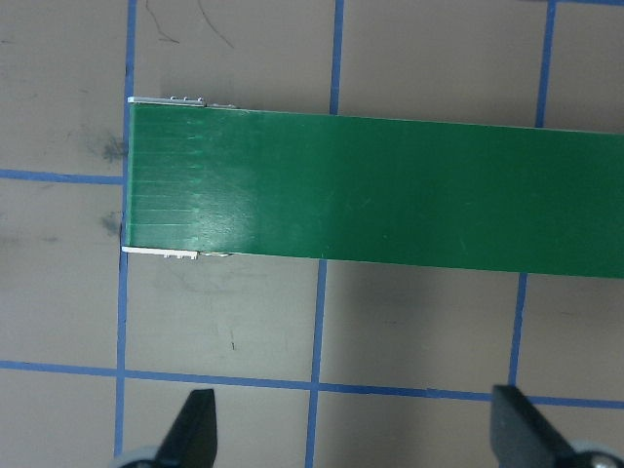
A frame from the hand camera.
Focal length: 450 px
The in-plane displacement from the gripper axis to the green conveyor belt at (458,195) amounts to 0.136 m right and 0.066 m up.
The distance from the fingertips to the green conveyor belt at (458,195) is 0.348 m.
